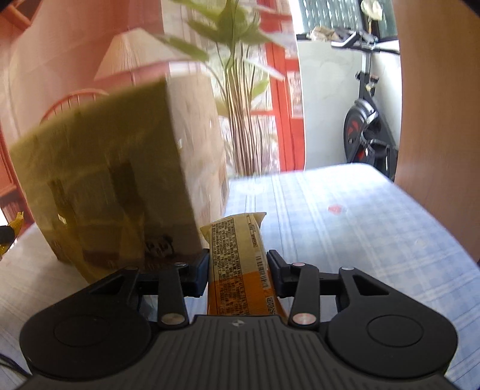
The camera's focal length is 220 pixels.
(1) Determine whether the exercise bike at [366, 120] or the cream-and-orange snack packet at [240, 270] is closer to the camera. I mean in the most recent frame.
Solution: the cream-and-orange snack packet
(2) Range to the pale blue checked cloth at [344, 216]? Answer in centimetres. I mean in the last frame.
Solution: 31.2 centimeters
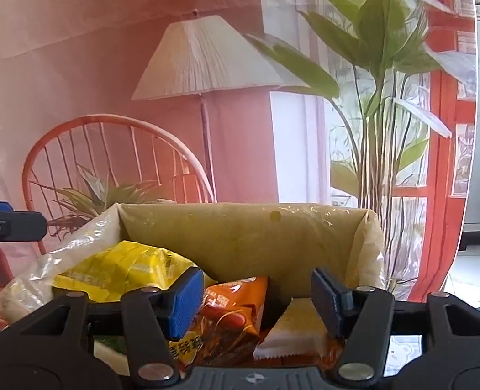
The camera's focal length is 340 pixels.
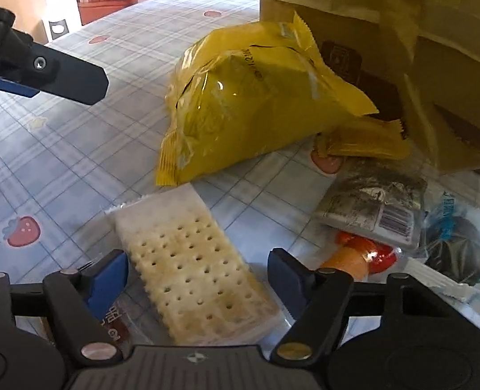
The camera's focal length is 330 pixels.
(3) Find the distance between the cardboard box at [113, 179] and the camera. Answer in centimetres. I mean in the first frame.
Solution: 19.4 centimeters
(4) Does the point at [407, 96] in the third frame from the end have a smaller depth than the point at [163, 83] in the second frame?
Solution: yes
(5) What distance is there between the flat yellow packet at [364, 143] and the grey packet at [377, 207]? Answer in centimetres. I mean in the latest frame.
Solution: 5.8 centimeters
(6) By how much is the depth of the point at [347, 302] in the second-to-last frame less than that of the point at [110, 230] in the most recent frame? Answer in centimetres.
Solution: 8.7 centimeters
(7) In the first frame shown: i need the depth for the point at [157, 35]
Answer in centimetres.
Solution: 46.1 centimeters
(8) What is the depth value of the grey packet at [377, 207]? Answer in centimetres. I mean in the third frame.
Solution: 18.1 centimeters
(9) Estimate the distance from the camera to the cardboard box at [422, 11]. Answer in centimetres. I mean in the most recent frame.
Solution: 17.0 centimeters
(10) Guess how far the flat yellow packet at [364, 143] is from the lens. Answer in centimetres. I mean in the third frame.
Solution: 22.0 centimeters
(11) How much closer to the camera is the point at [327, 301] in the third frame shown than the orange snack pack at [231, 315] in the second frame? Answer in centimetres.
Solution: 18.0 centimeters
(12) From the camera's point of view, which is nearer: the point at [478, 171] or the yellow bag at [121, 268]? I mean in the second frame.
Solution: the yellow bag at [121, 268]
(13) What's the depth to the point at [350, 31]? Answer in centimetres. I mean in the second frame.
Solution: 46.9 centimeters
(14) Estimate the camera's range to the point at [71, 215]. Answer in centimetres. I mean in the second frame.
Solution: 61.5 centimeters
